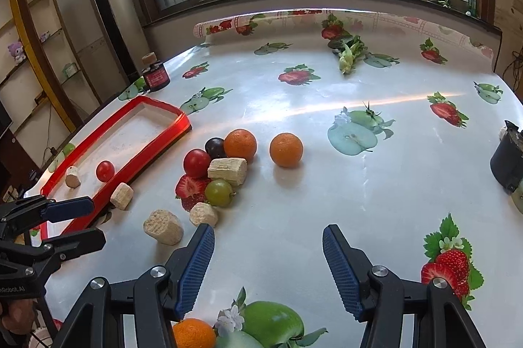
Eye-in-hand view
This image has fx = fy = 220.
Query: Suppose a pointer is wrongly resting on the orange at (x=286, y=148) instead of the red tomato at (x=196, y=162). To fix it, should it slide right or left in the picture?
(1) right
(2) left
Result: 2
Query: Turn the photo upside down with a half-turn. Is the red tomato at (x=196, y=162) then to the left or right of the orange at (x=286, y=148)?
(1) right
(2) left
Result: 1
Query: If a printed copy of the photo were rotated by 180 degrees twice, where would the tray at (x=146, y=125) be, right or left?
(1) left
(2) right
Result: 1
